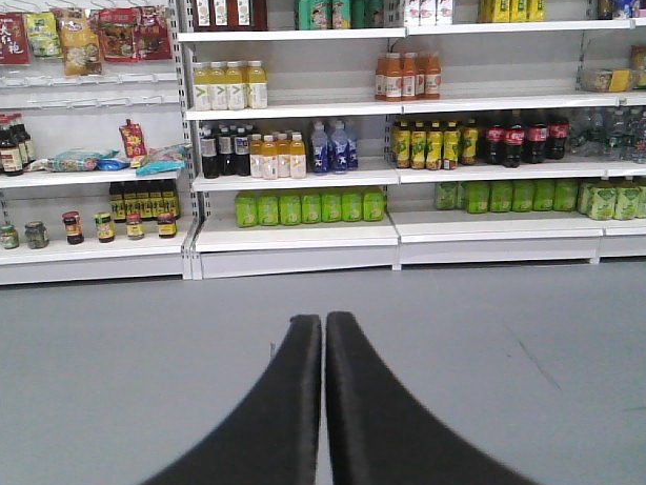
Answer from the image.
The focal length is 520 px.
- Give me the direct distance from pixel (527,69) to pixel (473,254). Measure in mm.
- 898 mm
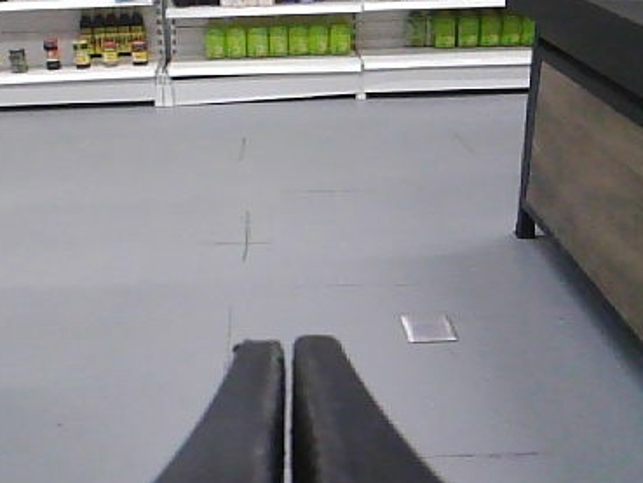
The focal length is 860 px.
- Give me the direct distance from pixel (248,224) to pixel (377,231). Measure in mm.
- 401 mm
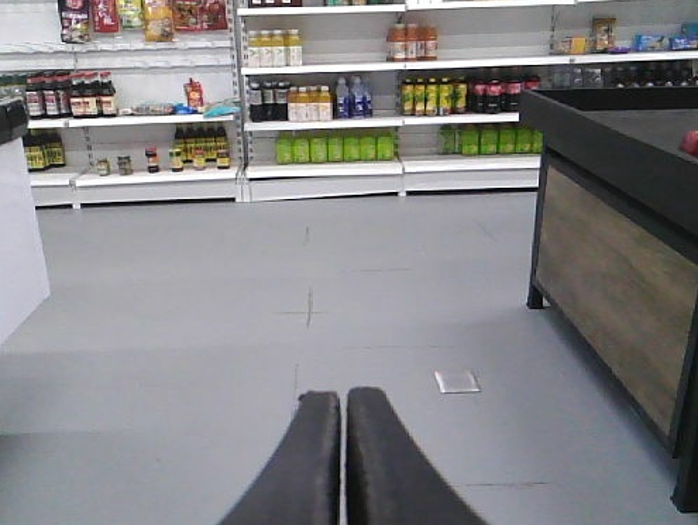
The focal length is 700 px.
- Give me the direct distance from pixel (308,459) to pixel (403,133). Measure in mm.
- 4269 mm
